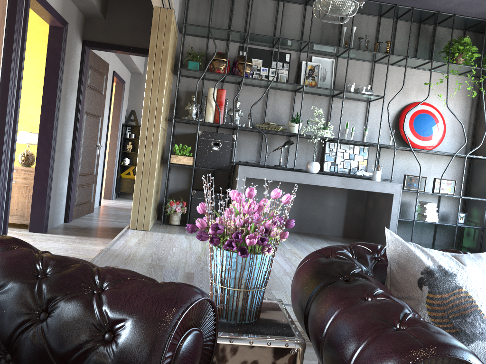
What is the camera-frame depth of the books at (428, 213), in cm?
602.3
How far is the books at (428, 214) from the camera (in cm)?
601.5
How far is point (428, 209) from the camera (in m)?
6.014
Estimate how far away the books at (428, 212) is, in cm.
602.1
